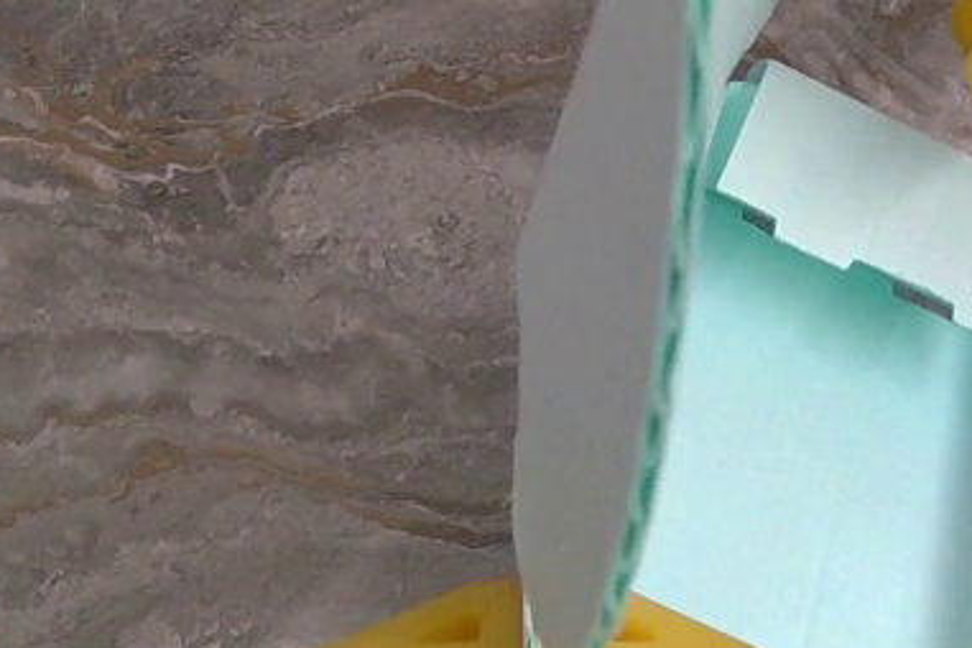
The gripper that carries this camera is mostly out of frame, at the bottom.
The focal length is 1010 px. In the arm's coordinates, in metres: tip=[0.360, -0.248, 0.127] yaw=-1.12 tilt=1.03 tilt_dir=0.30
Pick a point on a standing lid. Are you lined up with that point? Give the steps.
Standing lid: pixel (636, 215)
Going straight down, the gripper lands at: (529, 643)
Error right in the image: about -0.007 m (measured parallel to the ground, though from here the point appears right of the landing spot)
Error up in the image: about 0.013 m
Image right, in the arm's axes = (cos(yaw), sin(yaw)) = (cos(-1.12), sin(-1.12)) = (0.436, -0.900)
Image up, in the arm's axes = (-sin(yaw), cos(yaw)) = (0.900, 0.436)
Move = error right * image right + error up * image up = -0.007 * (0.436, -0.900) + 0.013 * (0.900, 0.436) = (0.009, 0.012) m
Goal = tip + move = (0.360, -0.248) + (0.009, 0.012) = (0.369, -0.236) m
Distance to move = sqrt(0.009^2 + 0.012^2) = 0.015 m
Lined up (within 0.02 m)? 0.015 < 0.02, so yes
